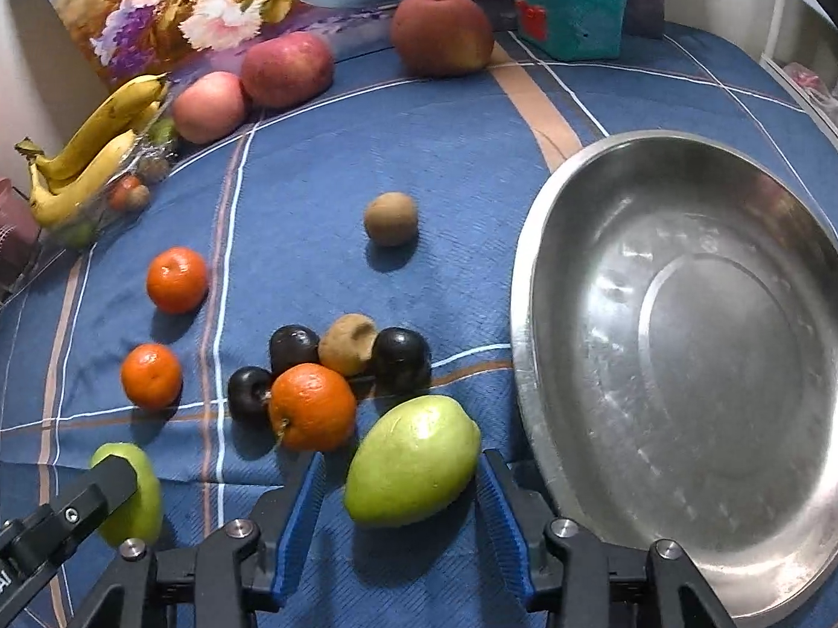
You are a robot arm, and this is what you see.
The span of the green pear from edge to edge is 4cm.
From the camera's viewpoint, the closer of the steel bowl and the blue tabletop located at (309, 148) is the steel bowl.
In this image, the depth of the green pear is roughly 11cm.
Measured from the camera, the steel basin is 12cm away.
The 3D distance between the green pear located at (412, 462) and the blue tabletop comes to 21cm.
